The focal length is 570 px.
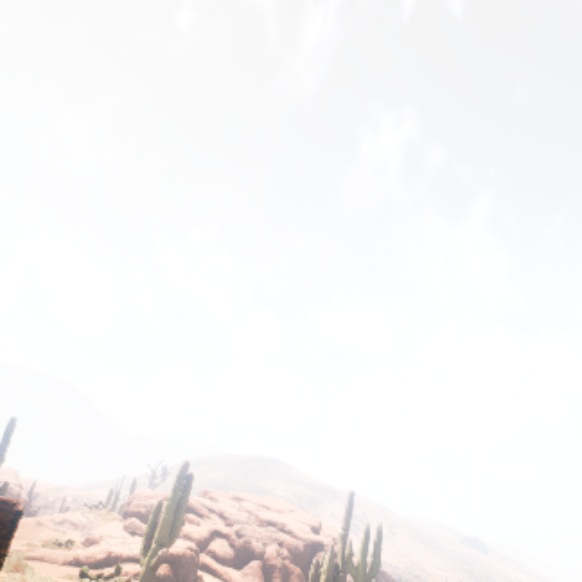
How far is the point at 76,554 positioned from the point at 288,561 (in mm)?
10407

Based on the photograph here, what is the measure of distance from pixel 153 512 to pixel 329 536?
1771 centimetres

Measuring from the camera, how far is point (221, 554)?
26.4 meters

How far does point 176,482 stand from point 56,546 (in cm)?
1306

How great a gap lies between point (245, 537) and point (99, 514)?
8347 millimetres

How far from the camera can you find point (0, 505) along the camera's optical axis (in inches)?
60.1

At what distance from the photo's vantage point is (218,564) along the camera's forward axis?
25.7 m

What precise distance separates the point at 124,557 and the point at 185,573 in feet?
7.84

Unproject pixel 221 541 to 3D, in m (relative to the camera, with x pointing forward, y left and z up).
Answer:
(27.44, 3.27, -12.00)

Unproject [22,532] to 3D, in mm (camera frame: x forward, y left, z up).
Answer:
(26835, 12402, -11215)

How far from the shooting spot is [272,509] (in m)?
32.0

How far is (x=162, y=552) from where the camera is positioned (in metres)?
15.2

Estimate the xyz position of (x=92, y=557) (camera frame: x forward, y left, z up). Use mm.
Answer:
(19850, 6799, -9192)

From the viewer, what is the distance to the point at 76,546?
26.2m

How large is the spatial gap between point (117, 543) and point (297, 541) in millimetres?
8519

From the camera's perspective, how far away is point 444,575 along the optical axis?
7247 cm

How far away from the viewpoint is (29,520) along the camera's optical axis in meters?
28.8

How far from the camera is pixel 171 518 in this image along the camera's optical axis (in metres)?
15.9
